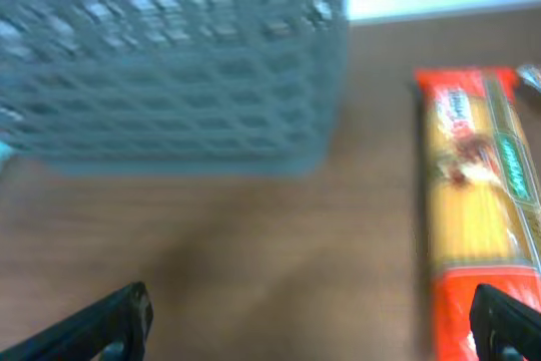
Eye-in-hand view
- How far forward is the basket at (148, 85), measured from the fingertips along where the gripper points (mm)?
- 169 mm
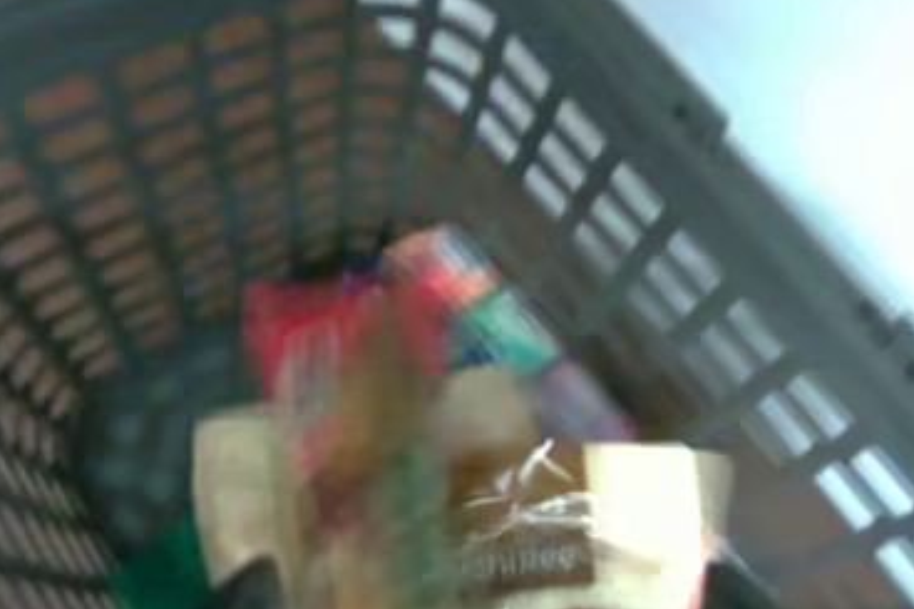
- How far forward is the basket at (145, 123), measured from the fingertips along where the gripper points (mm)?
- 250 mm
